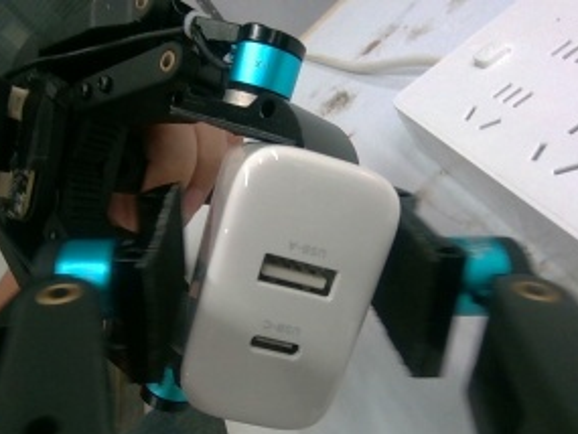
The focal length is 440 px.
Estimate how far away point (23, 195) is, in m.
0.150
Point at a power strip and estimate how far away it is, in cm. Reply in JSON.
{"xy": [536, 106], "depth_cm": 16.4}
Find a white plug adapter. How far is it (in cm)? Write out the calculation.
Pixel: (301, 228)
Edge pixels: (249, 422), (320, 154)
Apparent size = √((320 - 249)² + (422 - 154)²) = 277 px
Actual size ≈ 5.9 cm
Distance = focal length × actual size / apparent size = 440 × 5.9 / 277 = 9.4 cm
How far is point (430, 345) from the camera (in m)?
0.088
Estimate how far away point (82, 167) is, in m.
0.151
